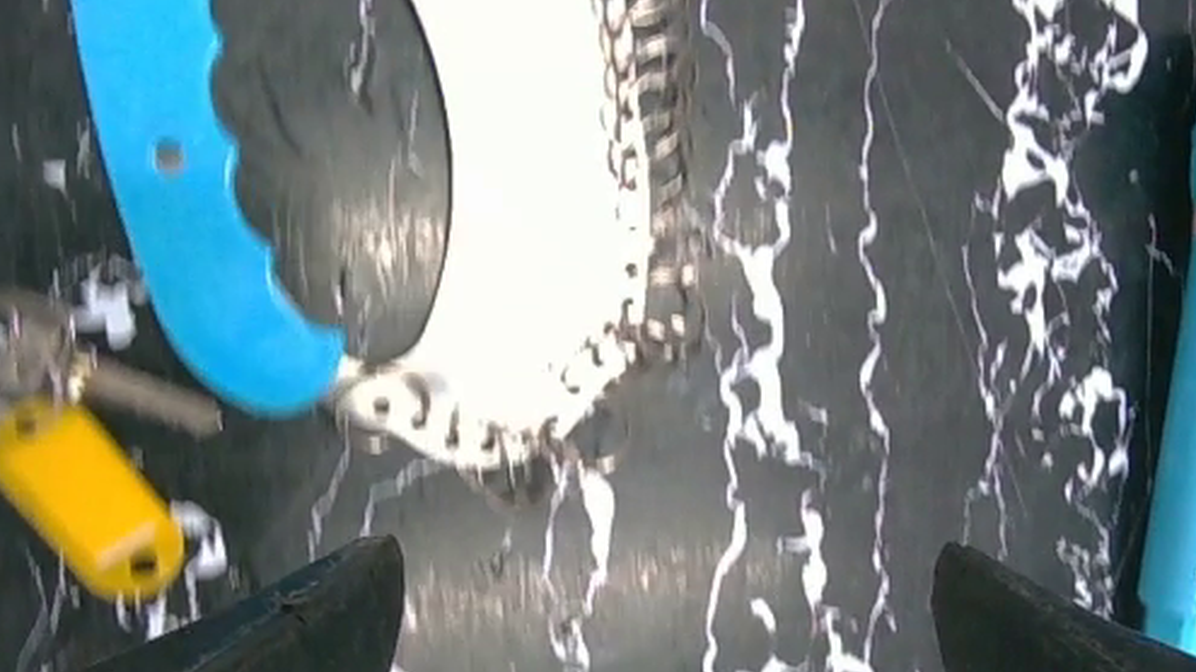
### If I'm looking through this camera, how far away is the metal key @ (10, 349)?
20.0 cm, roughly.

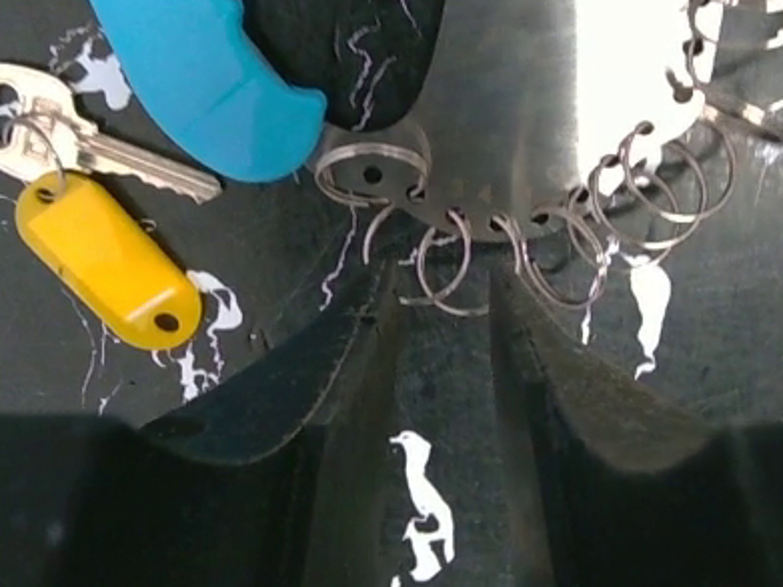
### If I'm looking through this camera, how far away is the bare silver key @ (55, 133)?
16.5 cm, roughly.

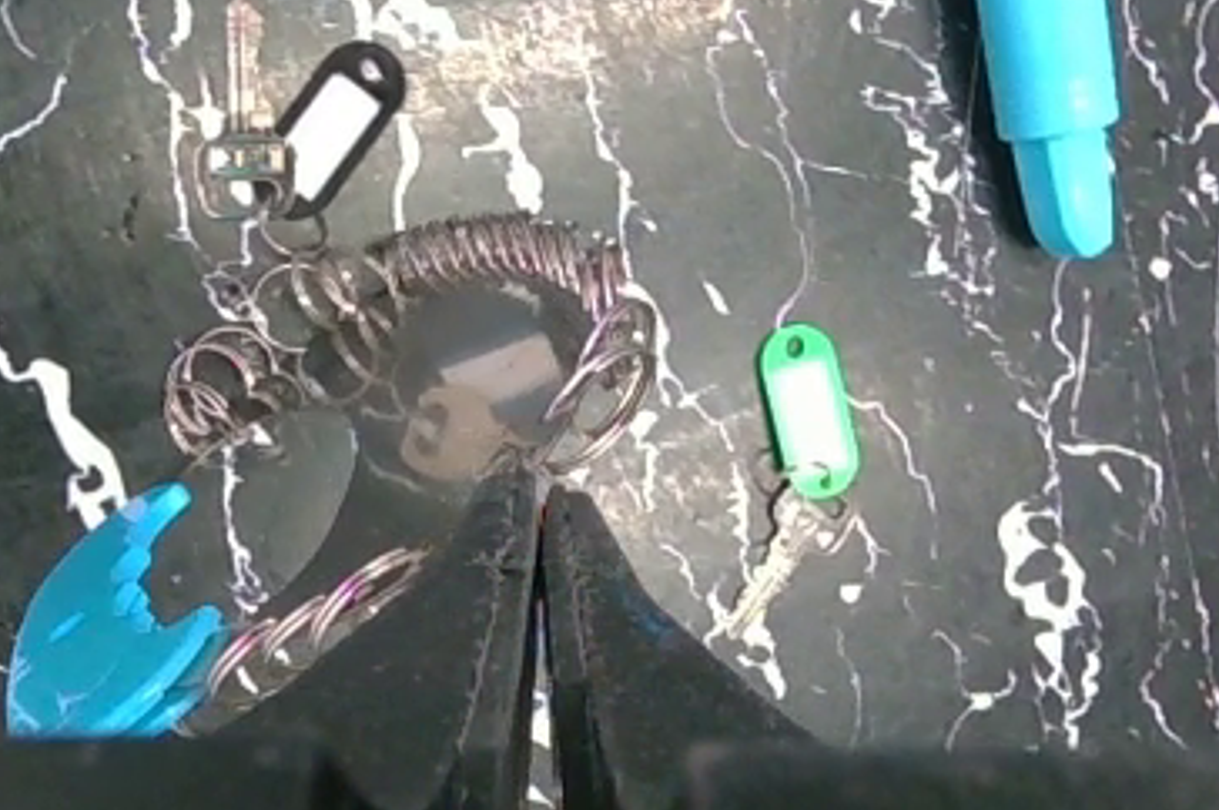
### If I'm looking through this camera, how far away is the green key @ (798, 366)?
36.2 cm, roughly.

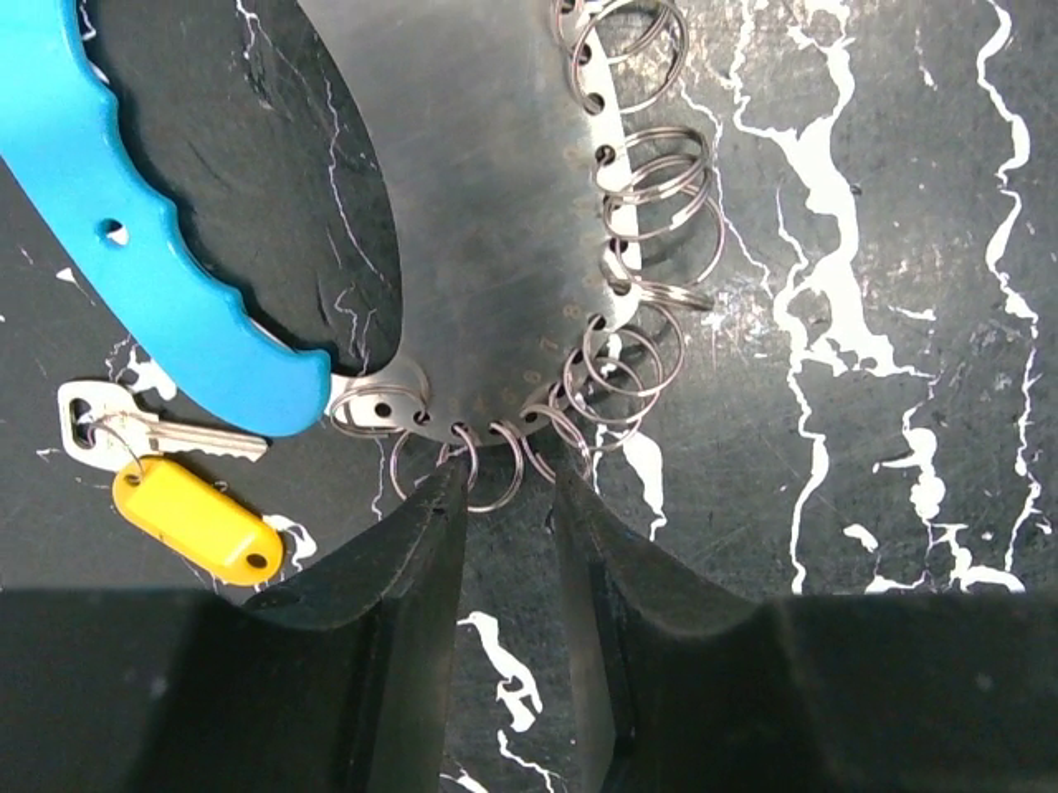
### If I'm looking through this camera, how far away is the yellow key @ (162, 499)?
17.1 cm, roughly.

